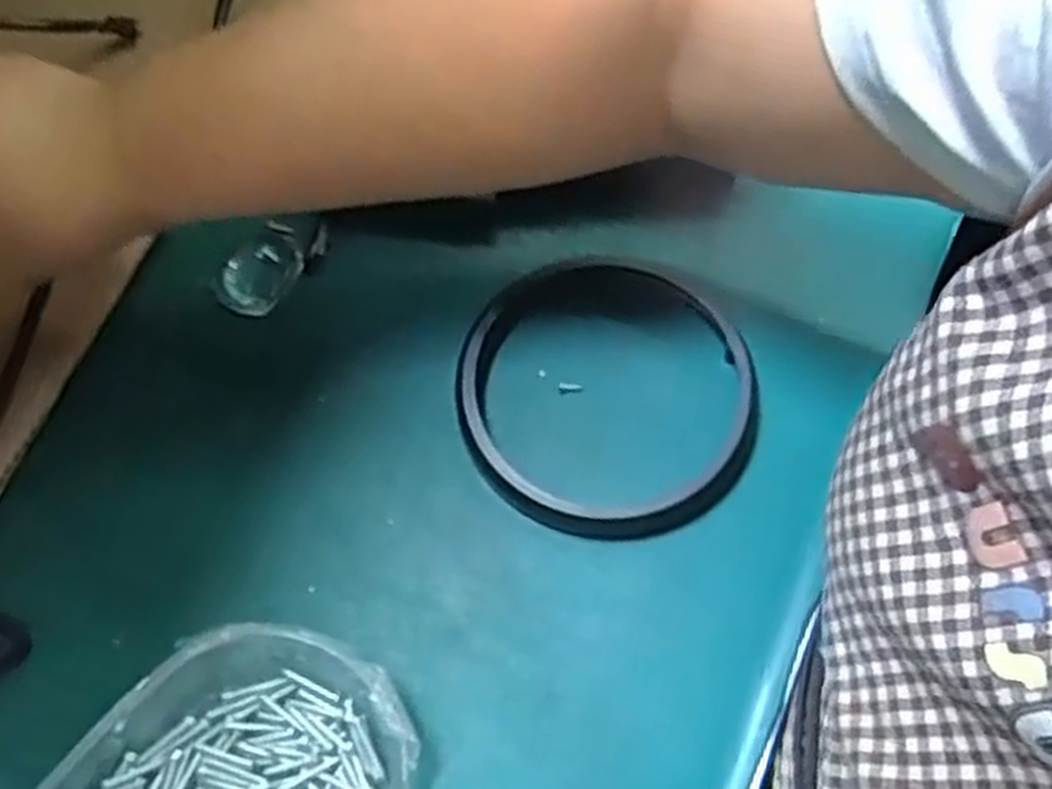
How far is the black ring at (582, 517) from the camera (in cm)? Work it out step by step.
Edges: (455, 399), (760, 399)
Physical span ≈ 13.7 cm
Apparent span = 760 - 455 = 305 px
Focal length ≈ 980 px
Distance from the camera = focal length * physical span / apparent span = 980 * 13.7 / 305 = 44.0 cm
